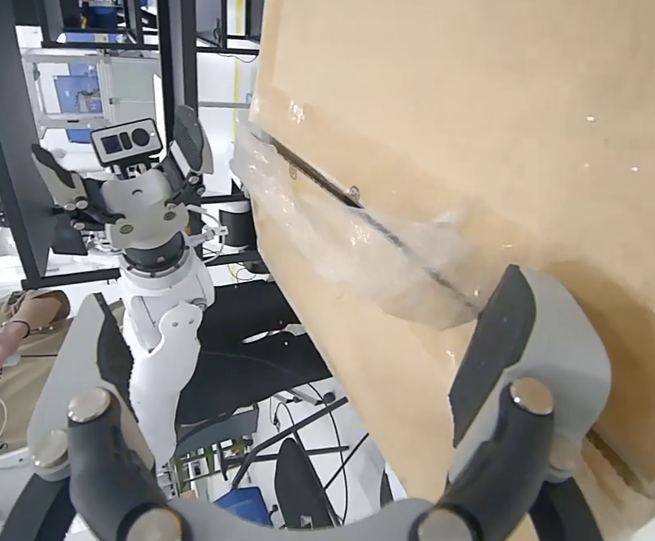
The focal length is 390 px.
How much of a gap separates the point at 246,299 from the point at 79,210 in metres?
0.73

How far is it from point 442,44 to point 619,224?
78 millimetres

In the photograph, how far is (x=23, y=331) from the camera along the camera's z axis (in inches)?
31.61

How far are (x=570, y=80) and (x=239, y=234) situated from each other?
52.35 inches

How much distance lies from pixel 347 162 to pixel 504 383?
13.0 cm

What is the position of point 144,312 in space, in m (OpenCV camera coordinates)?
(-0.206, 0.050, 0.435)

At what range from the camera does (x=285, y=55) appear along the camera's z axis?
235mm

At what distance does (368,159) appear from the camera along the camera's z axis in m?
0.17

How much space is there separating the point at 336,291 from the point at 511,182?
0.439ft

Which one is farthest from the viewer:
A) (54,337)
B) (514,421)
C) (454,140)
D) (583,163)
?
(54,337)

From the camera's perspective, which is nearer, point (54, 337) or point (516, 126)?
point (516, 126)

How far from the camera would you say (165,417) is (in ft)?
1.76

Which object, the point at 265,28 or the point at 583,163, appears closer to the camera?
the point at 583,163

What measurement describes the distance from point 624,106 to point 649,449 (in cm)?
7.6

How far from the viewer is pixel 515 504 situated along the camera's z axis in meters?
0.06

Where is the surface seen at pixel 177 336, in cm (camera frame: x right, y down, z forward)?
(-18.0, 8.2, 46.7)

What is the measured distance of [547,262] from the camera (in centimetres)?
10.4

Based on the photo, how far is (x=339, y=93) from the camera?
18.4 centimetres

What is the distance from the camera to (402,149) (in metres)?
0.15

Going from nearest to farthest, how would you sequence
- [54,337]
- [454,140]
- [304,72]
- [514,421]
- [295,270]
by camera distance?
[514,421] → [454,140] → [304,72] → [295,270] → [54,337]

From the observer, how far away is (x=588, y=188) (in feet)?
0.30

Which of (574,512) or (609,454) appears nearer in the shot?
(574,512)

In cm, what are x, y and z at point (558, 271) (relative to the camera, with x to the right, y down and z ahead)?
(5.9, 0.1, 10.2)
